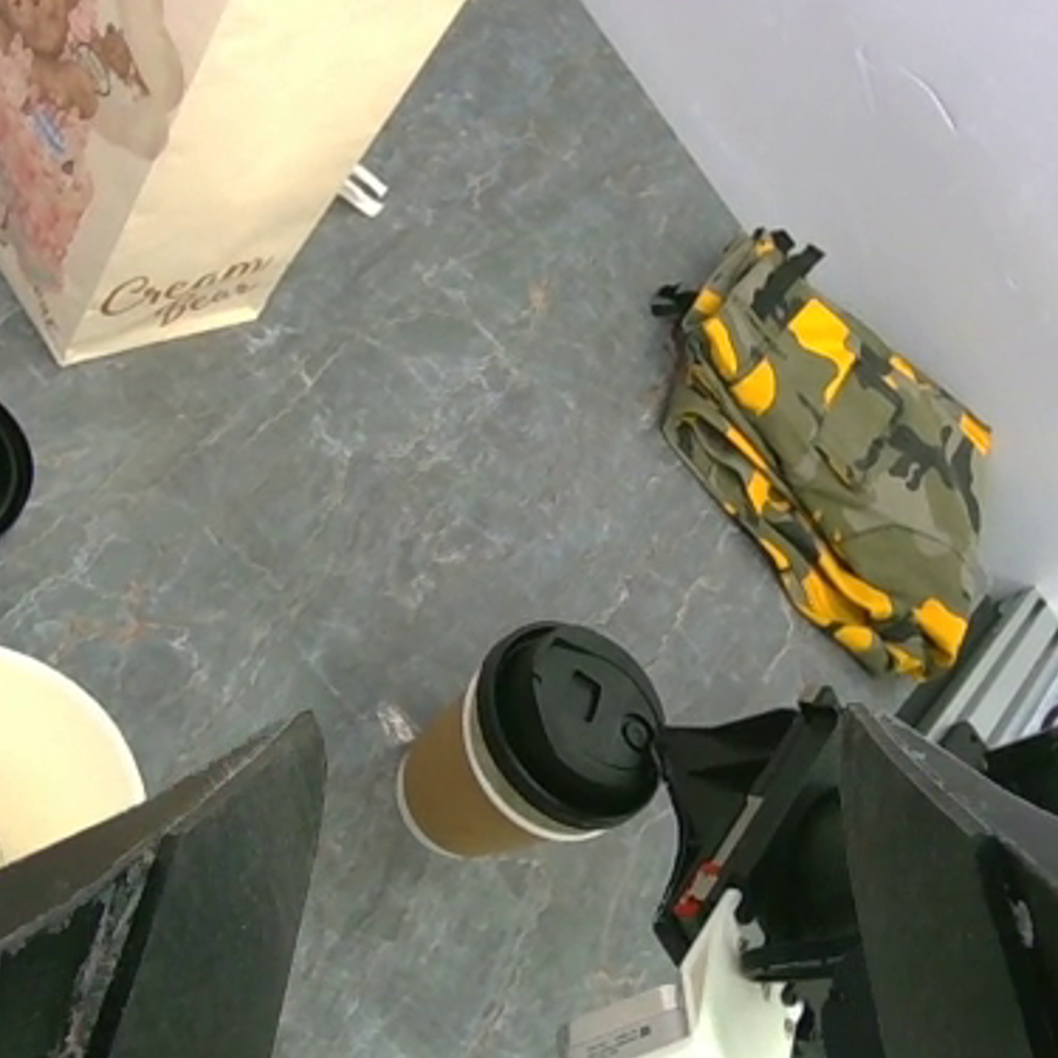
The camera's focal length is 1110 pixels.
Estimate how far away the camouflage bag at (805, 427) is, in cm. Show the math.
Actual size ≈ 31.6 cm
Endpoints: (673, 288), (972, 603)
Apparent size = sqrt((972 - 673)^2 + (603 - 288)^2) = 434 px
Distance from the camera = focal length * actual size / apparent size = 1110 * 31.6 / 434 = 80.8 cm
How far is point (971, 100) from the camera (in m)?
0.806
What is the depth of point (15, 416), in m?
0.483
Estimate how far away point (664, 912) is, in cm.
34.2
